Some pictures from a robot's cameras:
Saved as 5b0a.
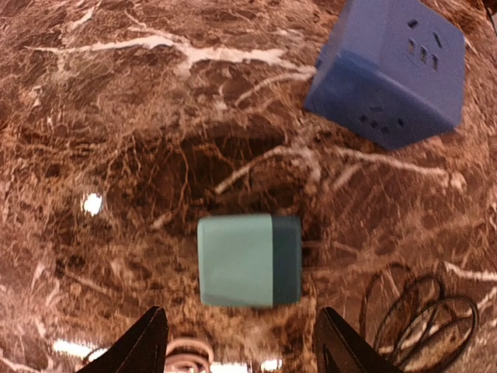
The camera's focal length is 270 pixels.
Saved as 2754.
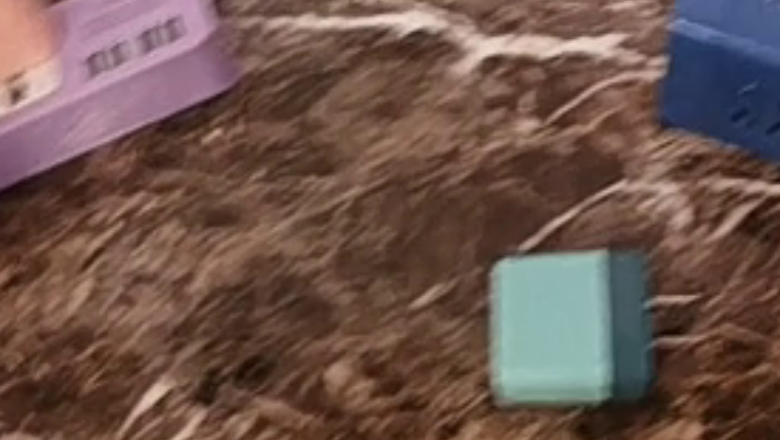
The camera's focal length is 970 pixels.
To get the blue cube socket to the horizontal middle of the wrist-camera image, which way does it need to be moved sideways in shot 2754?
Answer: Left.
